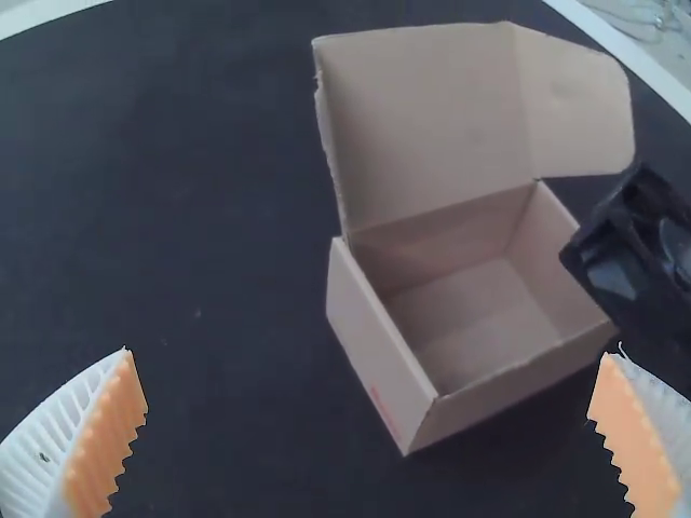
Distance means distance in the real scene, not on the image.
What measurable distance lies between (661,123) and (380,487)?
62.5 centimetres

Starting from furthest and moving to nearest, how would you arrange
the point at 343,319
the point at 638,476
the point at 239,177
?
the point at 239,177 > the point at 343,319 > the point at 638,476

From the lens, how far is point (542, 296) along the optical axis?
469 millimetres

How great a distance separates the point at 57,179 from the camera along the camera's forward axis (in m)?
0.499

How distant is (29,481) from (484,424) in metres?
0.361

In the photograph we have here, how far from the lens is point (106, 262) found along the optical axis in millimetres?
447

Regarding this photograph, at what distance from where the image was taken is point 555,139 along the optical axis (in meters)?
0.406

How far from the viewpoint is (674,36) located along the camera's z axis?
10.206ft

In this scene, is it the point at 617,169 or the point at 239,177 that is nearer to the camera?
the point at 617,169

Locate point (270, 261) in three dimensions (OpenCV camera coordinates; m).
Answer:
(-0.081, -0.006, 0.470)

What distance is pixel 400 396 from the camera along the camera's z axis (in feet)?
1.165

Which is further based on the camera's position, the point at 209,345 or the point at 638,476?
the point at 209,345

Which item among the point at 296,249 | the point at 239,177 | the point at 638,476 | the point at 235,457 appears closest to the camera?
the point at 638,476

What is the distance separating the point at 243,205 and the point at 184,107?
0.167 m

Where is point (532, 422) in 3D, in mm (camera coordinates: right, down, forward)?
(117, 112, 409)

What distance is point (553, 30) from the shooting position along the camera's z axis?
83.4 centimetres

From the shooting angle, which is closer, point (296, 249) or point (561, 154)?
point (561, 154)

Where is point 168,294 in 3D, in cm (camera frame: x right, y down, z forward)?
(-15.7, 1.9, 43.8)

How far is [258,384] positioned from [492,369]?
0.171 metres

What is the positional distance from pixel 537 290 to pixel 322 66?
25.5cm

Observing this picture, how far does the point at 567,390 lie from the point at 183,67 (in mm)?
541

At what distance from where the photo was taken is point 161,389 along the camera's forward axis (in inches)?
15.25

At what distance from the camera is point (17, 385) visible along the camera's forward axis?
36.4cm
